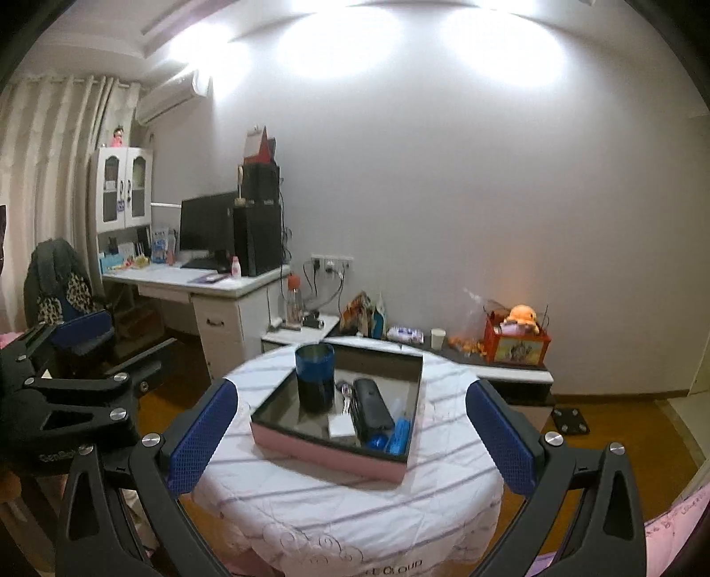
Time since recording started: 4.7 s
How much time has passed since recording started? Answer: 4.7 seconds have passed since recording started.
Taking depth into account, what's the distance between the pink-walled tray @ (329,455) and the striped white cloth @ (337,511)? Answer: 8.3 centimetres.
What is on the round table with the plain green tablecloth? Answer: The cloth is white with stripes; an open box of items is on it.
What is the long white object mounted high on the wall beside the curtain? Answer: An air conditioner
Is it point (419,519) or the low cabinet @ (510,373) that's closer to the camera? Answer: Point (419,519).
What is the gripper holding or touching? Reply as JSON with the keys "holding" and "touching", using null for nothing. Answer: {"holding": null, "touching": null}
